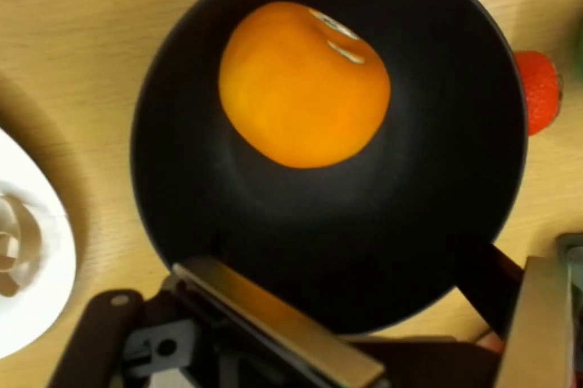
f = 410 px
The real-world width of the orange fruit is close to 7.8 cm.
